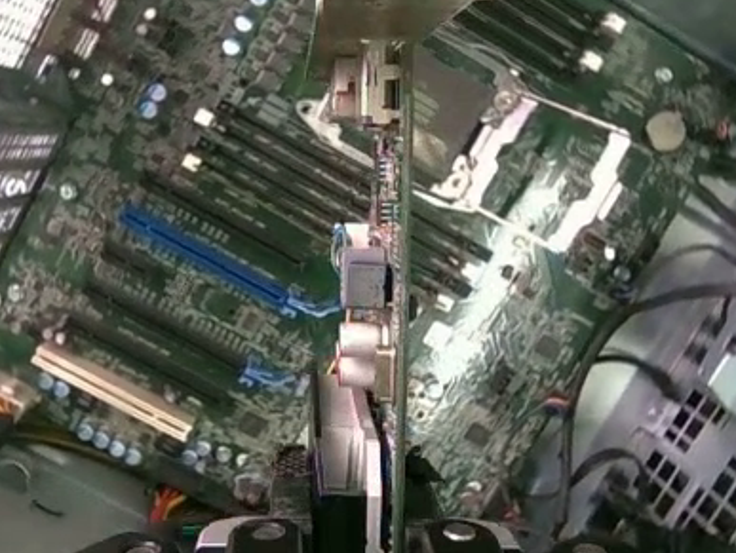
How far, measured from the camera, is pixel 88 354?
1.220 feet

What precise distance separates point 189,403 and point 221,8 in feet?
0.65

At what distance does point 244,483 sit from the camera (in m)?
0.39

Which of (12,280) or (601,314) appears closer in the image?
(12,280)

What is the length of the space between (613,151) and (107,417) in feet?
0.91

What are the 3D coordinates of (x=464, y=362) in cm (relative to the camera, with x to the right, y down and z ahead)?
(4.9, 4.4, 39.2)

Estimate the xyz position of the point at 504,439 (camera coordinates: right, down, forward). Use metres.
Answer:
(0.071, 0.085, 0.402)

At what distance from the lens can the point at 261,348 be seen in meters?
0.38

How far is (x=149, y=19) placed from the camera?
34.6 centimetres

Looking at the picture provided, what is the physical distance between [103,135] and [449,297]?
0.19 meters

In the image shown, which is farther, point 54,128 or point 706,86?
point 706,86

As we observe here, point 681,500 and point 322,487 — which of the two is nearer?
point 322,487

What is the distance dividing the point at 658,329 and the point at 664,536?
11.8 centimetres

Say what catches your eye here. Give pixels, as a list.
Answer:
- gpu (375, 295)

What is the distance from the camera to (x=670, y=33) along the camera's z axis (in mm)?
369

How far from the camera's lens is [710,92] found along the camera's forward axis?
1.245 feet

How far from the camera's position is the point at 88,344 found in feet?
1.22

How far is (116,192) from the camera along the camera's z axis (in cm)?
36.1
